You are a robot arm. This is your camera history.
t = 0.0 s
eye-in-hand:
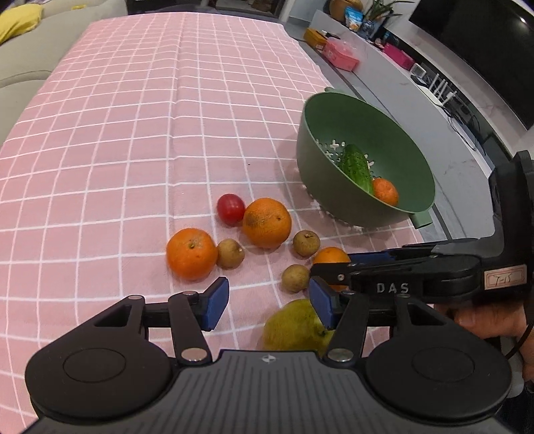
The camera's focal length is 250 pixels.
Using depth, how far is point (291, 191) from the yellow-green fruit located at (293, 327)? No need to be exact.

17 centimetres

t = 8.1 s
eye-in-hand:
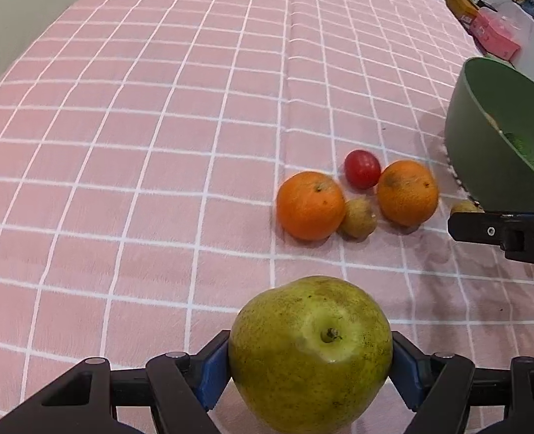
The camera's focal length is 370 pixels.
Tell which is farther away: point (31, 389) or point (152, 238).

point (152, 238)

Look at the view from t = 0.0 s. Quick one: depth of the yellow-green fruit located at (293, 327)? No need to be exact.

16 centimetres

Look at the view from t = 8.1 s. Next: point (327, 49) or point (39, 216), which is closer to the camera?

point (39, 216)

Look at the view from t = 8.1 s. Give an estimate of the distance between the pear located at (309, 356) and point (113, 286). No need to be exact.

14 centimetres

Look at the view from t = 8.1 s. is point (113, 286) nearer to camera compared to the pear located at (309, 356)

no

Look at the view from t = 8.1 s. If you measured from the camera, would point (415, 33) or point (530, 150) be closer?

point (530, 150)

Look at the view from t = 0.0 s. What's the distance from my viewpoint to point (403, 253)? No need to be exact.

21 centimetres

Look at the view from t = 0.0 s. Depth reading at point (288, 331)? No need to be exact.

16 centimetres

